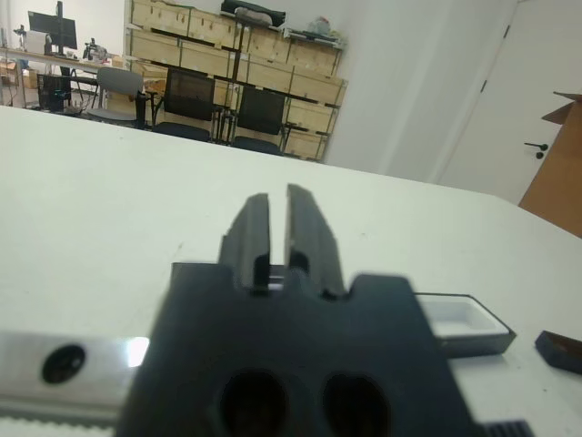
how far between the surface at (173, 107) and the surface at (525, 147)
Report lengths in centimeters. 265.5 cm
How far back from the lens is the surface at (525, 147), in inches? 74.7 in
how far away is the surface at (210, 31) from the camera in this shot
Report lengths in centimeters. 231.4 cm
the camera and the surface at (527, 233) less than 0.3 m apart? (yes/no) No
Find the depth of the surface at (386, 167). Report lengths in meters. 2.622 m
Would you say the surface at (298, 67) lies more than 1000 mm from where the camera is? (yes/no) Yes
